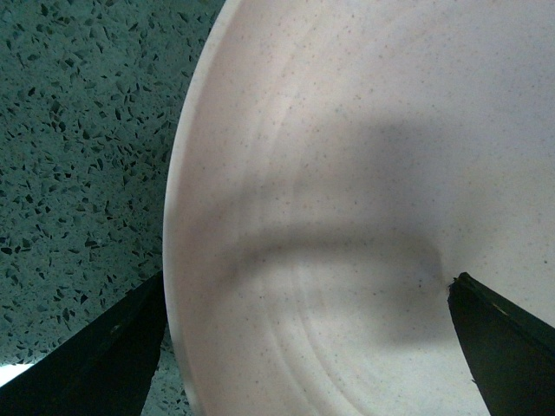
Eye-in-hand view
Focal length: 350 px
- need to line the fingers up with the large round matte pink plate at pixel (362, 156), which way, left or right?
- right
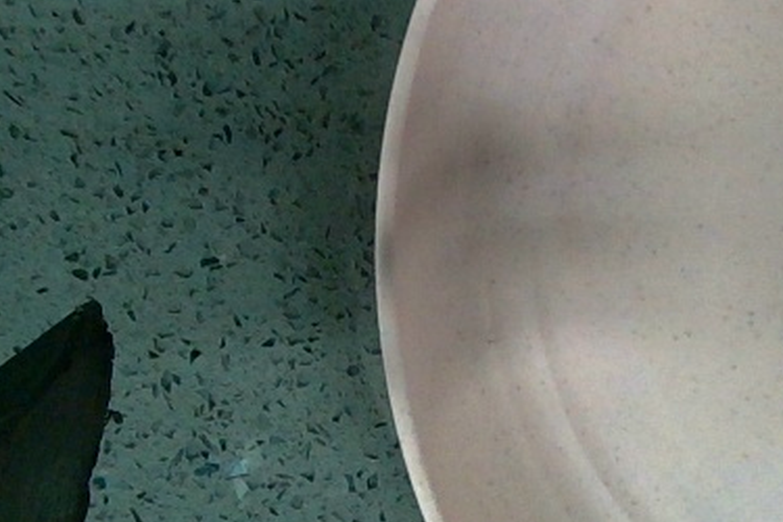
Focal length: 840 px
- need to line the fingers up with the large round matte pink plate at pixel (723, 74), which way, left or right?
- right
